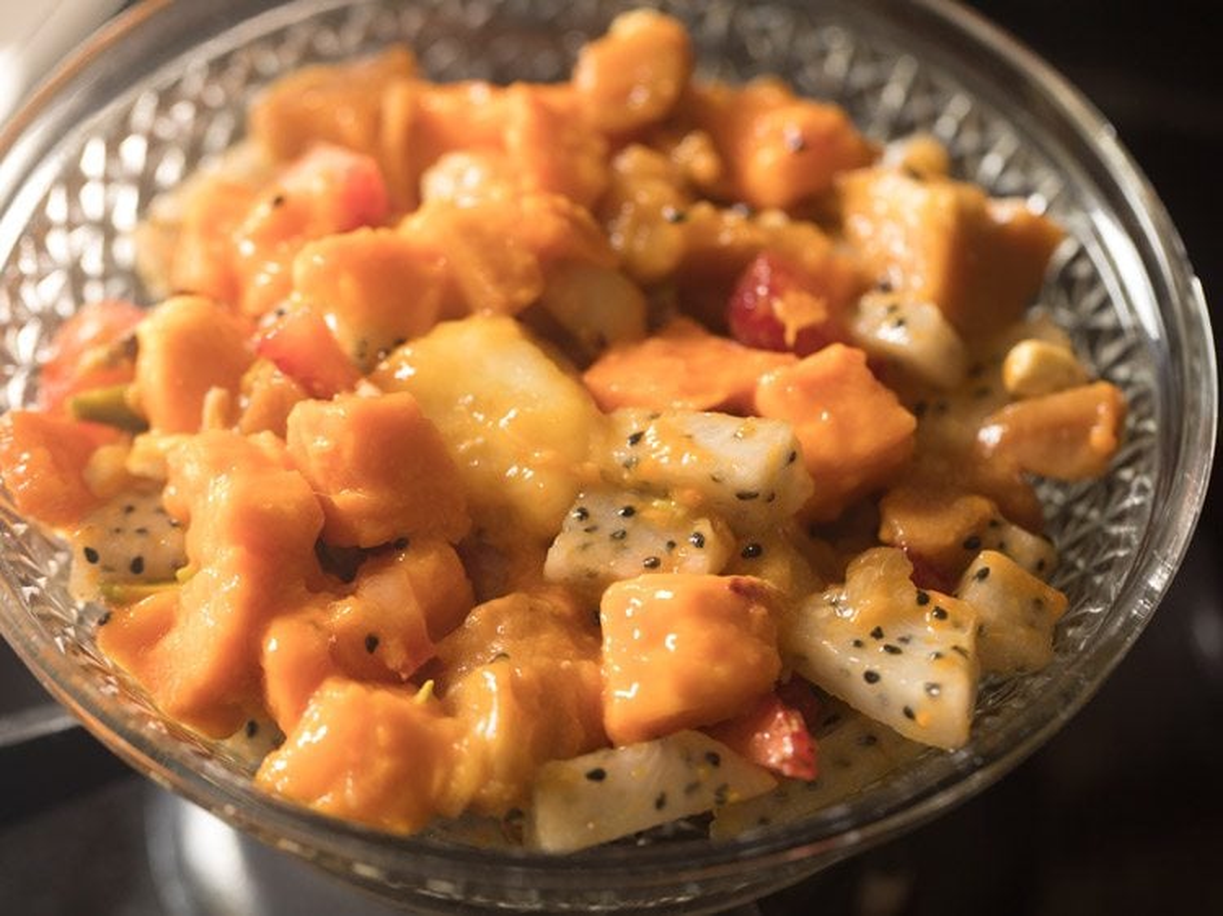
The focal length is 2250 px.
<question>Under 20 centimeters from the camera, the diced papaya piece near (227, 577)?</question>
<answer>no</answer>
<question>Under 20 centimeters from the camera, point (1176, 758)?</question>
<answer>no</answer>
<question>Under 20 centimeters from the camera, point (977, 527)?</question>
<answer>no</answer>
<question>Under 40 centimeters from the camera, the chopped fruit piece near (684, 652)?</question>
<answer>yes</answer>
